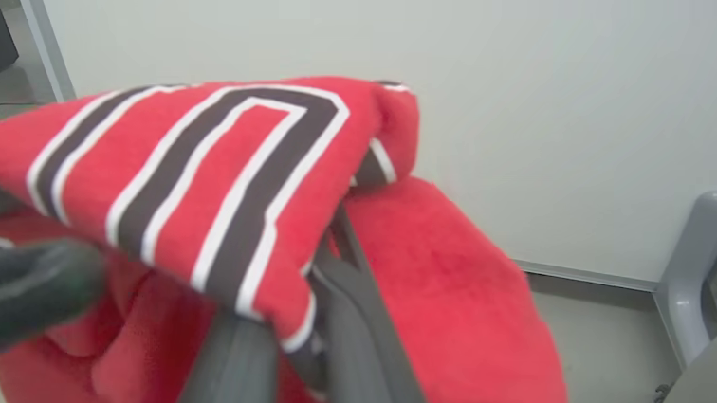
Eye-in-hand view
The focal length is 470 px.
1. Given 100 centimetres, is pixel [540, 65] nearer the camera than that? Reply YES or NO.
YES
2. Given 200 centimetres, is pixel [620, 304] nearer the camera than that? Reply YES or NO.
YES
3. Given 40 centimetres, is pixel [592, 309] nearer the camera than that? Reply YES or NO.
NO
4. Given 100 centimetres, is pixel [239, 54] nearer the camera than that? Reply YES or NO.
YES
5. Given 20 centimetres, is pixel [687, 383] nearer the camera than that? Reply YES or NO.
NO
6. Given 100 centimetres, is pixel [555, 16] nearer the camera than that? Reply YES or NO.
YES
